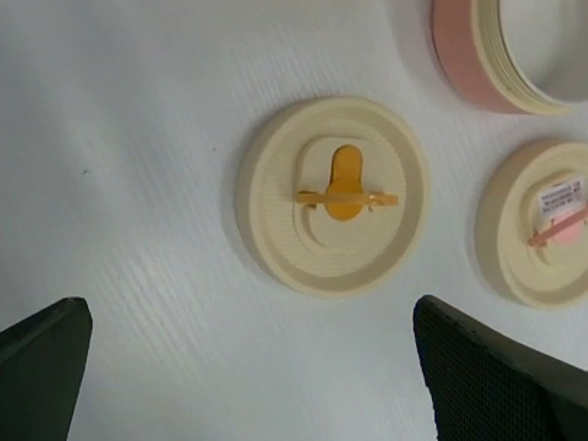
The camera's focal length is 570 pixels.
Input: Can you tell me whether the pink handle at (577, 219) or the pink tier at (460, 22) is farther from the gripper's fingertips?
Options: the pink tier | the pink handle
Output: the pink handle
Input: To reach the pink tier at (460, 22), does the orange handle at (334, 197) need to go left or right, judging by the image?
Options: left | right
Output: right
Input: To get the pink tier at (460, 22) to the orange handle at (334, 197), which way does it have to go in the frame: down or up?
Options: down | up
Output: down
